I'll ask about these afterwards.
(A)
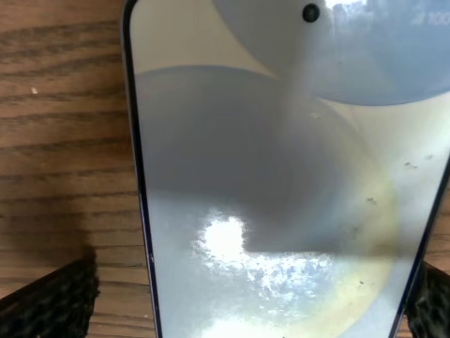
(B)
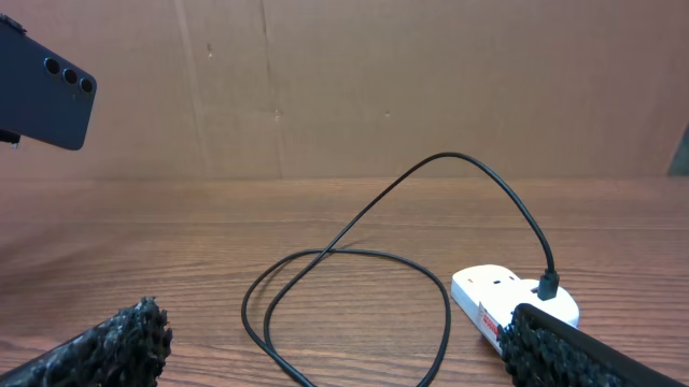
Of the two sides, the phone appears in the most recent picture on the left.
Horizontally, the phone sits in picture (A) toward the right.
